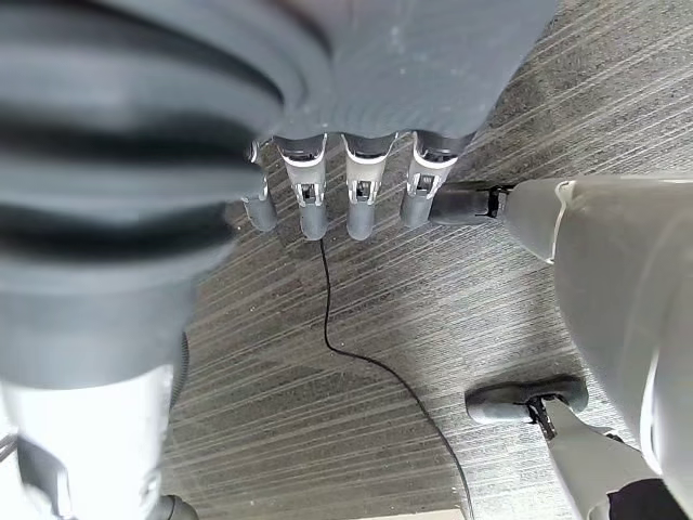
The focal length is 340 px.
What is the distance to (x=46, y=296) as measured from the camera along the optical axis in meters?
0.049

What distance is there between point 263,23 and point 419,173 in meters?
0.110

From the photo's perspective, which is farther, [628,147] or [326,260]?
[326,260]

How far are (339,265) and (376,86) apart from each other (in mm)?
566

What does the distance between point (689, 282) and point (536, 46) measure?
19.31 inches

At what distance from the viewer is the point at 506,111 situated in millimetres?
494

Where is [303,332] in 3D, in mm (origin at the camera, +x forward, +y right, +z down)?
(696, -56, 113)

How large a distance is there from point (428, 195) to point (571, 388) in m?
0.569

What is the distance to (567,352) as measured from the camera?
1.826ft

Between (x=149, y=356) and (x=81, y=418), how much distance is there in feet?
0.049

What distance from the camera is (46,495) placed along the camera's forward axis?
64 mm

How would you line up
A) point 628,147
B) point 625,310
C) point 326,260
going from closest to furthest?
point 625,310
point 628,147
point 326,260

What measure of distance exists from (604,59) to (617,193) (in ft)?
1.271

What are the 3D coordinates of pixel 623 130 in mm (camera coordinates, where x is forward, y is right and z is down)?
(458, 395, -198)

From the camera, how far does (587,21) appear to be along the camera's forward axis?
0.439 m

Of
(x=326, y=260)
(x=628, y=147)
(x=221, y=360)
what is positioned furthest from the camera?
(x=221, y=360)

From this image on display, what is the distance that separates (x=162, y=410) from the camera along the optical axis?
7.7 cm

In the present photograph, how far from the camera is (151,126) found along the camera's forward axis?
0.047 meters

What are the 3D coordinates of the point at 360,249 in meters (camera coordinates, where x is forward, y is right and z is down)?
(0.618, 0.053, -0.050)

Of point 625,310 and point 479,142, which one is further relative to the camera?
point 479,142

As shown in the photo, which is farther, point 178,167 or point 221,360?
point 221,360

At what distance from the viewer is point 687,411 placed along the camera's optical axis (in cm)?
11.2

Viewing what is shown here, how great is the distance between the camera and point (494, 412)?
604 mm
